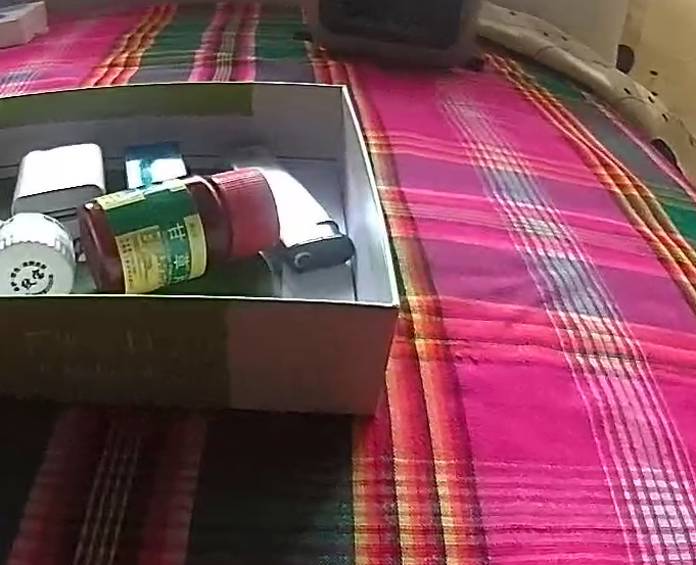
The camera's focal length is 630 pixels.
pixel (629,443)–pixel (464,562) distance (cm): 6.7
straight-line distance pixel (462,136) to pixel (384,68) (cm): 11.5
how much farther pixel (216,347) is than pixel (179,564) (cm): 2.1
viewer distance to pixel (124,350) (cm): 13.7
depth of pixel (462,136) (cm): 32.5
